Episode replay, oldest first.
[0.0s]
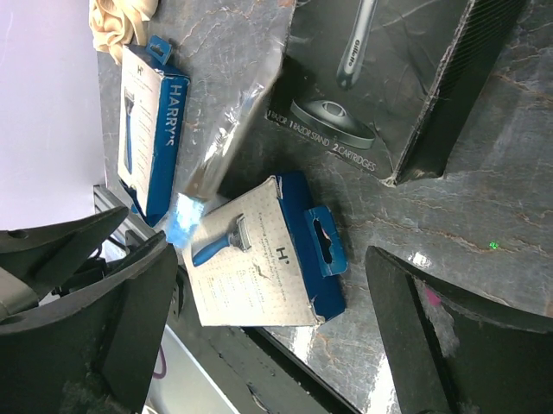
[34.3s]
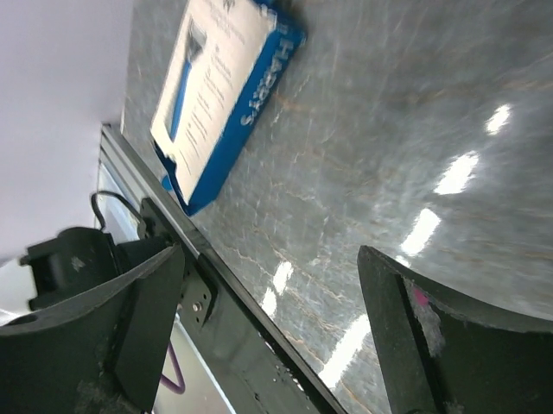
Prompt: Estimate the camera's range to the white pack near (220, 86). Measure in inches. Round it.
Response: 11 in

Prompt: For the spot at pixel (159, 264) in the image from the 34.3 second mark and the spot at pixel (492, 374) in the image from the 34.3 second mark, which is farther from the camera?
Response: the spot at pixel (159, 264) in the image from the 34.3 second mark

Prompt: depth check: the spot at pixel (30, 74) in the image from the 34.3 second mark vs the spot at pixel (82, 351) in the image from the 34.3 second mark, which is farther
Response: the spot at pixel (30, 74) in the image from the 34.3 second mark

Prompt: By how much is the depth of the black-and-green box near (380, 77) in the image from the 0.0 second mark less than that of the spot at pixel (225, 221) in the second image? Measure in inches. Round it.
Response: 8 in

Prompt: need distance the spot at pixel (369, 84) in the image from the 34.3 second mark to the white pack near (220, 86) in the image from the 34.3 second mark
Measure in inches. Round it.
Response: 5 in

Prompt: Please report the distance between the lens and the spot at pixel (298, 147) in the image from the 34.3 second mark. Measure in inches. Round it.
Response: 10 in

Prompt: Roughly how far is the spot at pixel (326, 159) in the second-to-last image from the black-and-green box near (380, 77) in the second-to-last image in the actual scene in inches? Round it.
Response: 4 in

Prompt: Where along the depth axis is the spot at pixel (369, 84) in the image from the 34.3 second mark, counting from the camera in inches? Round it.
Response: 8 in

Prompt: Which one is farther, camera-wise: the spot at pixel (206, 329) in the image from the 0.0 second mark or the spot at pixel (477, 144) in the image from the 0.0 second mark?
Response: the spot at pixel (206, 329) in the image from the 0.0 second mark

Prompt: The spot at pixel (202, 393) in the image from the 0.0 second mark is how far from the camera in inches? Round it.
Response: 19 in

